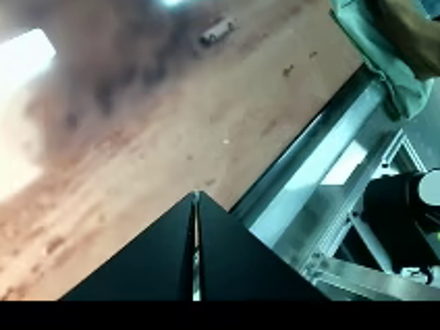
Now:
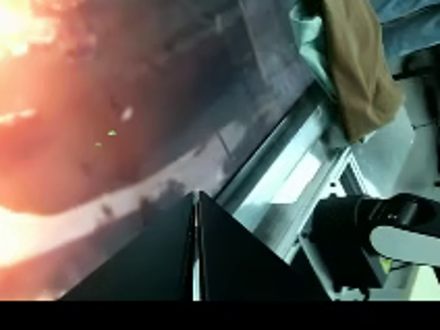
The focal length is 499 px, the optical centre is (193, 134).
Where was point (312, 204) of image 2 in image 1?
[363, 184]
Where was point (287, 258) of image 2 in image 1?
[339, 236]
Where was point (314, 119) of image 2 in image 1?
[361, 103]
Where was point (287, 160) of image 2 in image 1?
[333, 143]
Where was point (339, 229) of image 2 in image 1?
[390, 206]
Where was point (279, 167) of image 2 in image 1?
[324, 149]
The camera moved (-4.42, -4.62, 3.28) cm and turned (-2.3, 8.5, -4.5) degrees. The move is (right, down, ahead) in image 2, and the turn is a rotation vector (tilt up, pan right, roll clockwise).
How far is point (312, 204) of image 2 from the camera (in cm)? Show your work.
Match in image 1: (363, 184)
Lens distortion: small
With the camera's turn undone = (363, 184) rotated by (2.3, -8.5, 4.5) degrees = (280, 172)
Disparity in x = 280 - 312 = -32 px
Pixels from centre = 280 - 193 = 87 px
Depth = (focal length * move right - pixels from centre * move ahead) / disparity = (499 * (-4.42) - 87 * 3.28) / (-32) = (-2205.58 - 285.36) / (-32) = -2490.94 / (-32) = 77.8 cm
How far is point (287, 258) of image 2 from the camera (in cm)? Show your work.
Match in image 1: (339, 236)
Lens distortion: small
With the camera's turn undone = (339, 236) rotated by (2.3, -8.5, 4.5) degrees = (253, 220)
Disparity in y = 220 - 258 = -38 px
Pixels from centre = 220 - 134 = 86 px
Depth = (focal length * move down - pixels from centre * move ahead) / disparity = (499 * (-4.62) - 86 * 3.28) / (-38) = (-2305.38 - 282.08) / (-38) = -2587.46 / (-38) = 68.1 cm
